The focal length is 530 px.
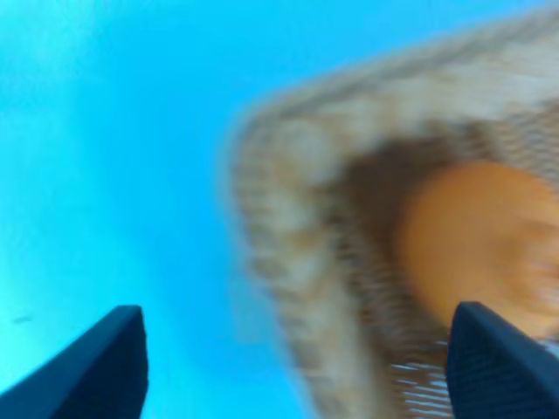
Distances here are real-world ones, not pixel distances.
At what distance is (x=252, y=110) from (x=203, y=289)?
0.101m

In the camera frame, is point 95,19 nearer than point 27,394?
No

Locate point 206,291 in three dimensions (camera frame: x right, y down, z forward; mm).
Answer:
(-43, 43, 292)

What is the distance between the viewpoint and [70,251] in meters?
0.283

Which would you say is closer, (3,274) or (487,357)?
(487,357)

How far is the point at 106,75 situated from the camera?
272 mm

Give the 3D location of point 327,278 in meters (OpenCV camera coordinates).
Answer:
(0.023, 0.034, 0.279)

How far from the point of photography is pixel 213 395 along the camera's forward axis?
0.986ft

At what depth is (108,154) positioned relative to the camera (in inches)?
10.93

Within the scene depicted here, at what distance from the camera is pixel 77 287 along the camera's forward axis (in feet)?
0.938

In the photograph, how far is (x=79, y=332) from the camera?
28.9 centimetres

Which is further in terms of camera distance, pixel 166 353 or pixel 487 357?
pixel 166 353

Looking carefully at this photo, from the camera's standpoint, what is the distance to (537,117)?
280 mm

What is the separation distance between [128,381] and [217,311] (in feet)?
0.617

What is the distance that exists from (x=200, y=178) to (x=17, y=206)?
95 millimetres

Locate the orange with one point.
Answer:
[480,245]

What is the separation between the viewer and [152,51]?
0.892 ft

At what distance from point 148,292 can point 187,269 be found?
0.96 inches
